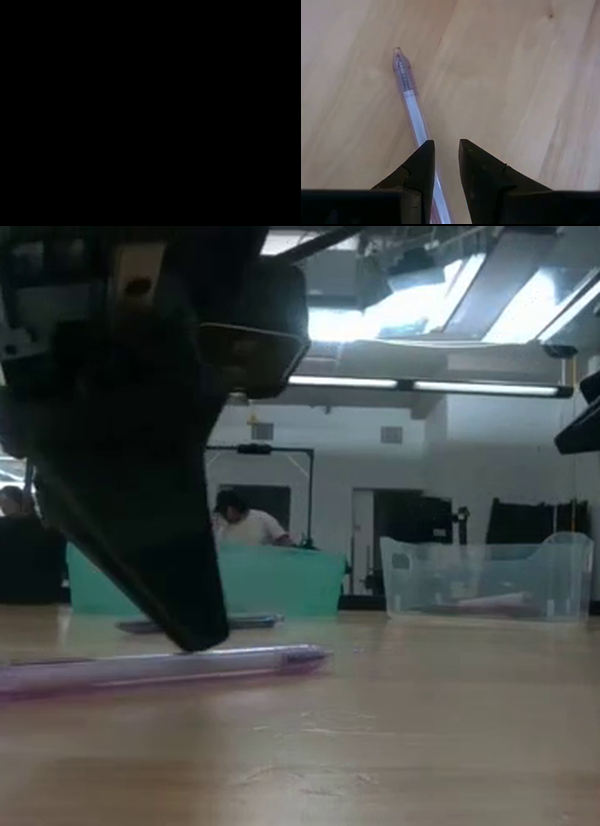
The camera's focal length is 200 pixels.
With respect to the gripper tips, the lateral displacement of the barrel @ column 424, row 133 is 0.9 cm left.
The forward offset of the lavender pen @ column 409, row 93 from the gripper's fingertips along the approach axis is 1.5 cm.
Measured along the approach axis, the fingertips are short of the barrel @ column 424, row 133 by 0.7 cm.
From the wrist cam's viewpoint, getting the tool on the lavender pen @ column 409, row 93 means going up.
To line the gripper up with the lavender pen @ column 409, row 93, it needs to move 1.8 cm left.
